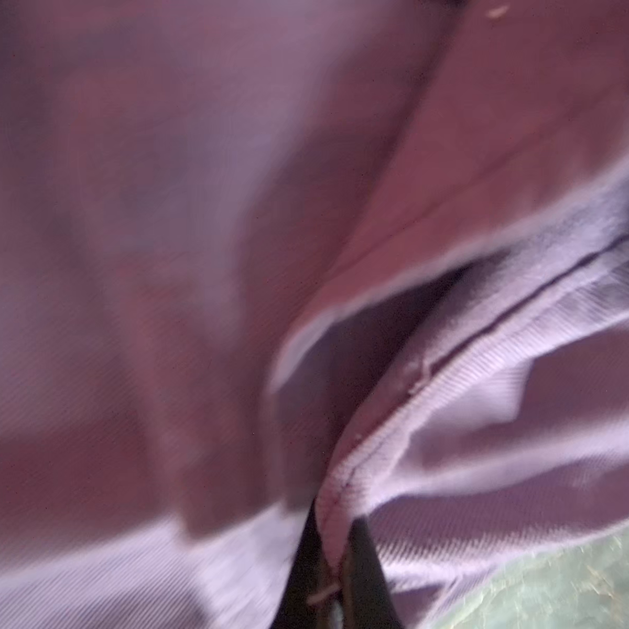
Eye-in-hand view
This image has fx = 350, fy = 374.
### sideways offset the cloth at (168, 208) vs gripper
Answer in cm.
3.6cm to the left

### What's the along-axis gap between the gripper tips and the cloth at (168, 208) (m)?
around 0.015m

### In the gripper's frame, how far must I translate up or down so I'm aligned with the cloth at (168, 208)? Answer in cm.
7.2cm up

